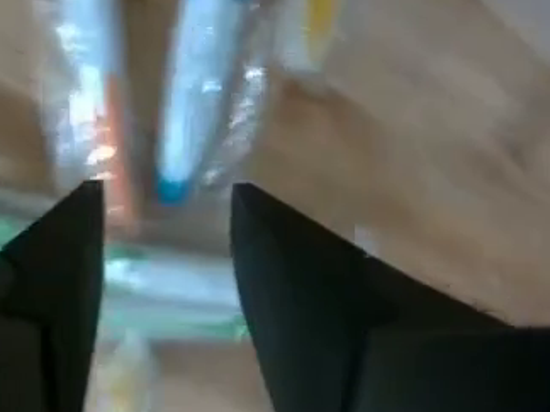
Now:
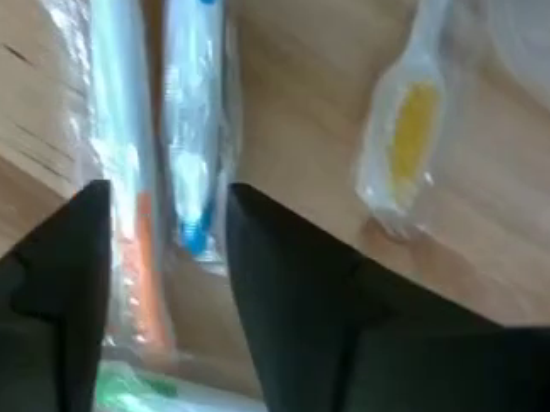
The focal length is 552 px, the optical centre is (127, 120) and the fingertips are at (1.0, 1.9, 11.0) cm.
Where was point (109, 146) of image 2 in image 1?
[70, 30]
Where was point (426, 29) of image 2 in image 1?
out of view
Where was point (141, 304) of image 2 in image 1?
[110, 179]
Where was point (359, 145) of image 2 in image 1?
[277, 12]
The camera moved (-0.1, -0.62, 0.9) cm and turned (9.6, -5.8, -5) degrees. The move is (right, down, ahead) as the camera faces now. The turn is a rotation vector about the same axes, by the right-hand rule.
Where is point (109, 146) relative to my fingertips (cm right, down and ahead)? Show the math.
Match in image 1: (70, 30)
Lens distortion: small
With the camera's turn undone = (70, 30) rotated by (-9.6, 5.8, 5) degrees = (130, 121)
Parallax in y = 121 - 146 = -25 px
Pixels from centre = 121 - 120 = 1 px
Depth = (focal length * move down - pixels from centre * move ahead) / parallax = (552 * (-0.62) - 1 * 0.9) / (-25) = (-342.24 - 0.9) / (-25) = -343.14 / (-25) = 13.7 cm
Right of the camera = (x - centre x) * depth / focal length = (109 - 127) * 13.7 / 552 = -0.4 cm
Down from the camera = (y - centre y) * depth / focal length = (146 - 120) * 13.7 / 552 = 0.6 cm
Offset = (right, down, depth) - fingertips = (-0.4, 0.6, 13.7) - (1.0, 1.9, 11.0) = (-1.4, -1.3, 2.7) cm
Between the fingers? no
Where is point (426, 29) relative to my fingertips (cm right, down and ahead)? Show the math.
Match in image 1: out of view, so can't triangulate
Depth: about 11.6 cm
Right of the camera = (x - centre x) * depth / focal length = (426 - 127) * 11.6 / 552 = 6.3 cm
Down from the camera = (y - centre y) * depth / focal length = (29 - 120) * 11.6 / 552 = -1.9 cm
Offset = (right, down, depth) - fingertips = (6.3, -1.9, 11.6) - (1.0, 1.9, 11.0) = (5.3, -3.8, 0.6) cm
Between the fingers? no
